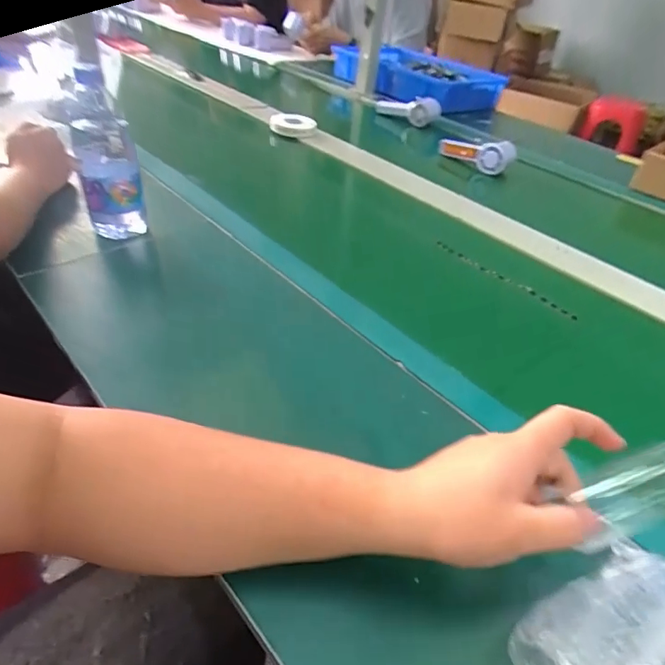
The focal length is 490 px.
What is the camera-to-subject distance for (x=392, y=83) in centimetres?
140.4

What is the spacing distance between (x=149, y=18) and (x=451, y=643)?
2.038 meters

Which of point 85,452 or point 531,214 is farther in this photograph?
point 531,214

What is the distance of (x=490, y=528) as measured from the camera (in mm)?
285

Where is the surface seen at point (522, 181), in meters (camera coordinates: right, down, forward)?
(0.388, -0.309, 1.004)

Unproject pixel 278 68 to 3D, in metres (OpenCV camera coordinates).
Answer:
(-0.156, -0.761, 1.415)

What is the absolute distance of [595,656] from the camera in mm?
284

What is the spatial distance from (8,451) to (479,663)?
0.314 meters

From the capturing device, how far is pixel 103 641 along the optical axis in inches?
15.20

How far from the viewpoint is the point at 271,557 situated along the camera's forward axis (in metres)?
0.315

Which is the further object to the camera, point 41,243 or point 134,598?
point 41,243

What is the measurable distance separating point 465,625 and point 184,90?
47.14 inches

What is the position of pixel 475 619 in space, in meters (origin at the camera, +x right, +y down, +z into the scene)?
(0.092, 0.184, 0.316)

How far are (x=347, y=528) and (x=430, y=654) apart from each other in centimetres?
10.1

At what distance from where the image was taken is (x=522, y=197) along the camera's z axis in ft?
3.382

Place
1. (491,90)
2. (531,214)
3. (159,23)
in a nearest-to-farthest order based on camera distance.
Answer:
(531,214) < (491,90) < (159,23)

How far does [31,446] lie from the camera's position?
0.978 feet

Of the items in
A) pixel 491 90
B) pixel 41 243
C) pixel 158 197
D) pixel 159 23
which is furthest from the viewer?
pixel 159 23

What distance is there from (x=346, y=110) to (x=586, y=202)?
2.304ft

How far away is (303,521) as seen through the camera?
0.304 metres

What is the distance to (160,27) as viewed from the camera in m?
1.719

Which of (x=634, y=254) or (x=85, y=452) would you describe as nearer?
(x=85, y=452)

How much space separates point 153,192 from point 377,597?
0.642 m
